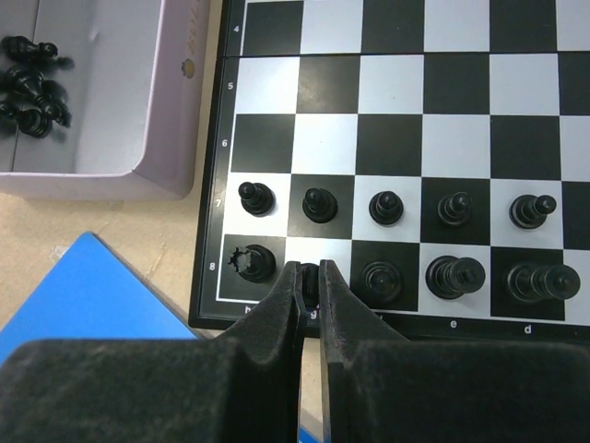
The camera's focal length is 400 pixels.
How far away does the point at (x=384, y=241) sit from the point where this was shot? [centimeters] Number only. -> 18.6
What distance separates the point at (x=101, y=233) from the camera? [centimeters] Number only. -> 23.0
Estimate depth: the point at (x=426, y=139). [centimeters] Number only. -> 19.0
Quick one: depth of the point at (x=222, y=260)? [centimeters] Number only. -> 19.9
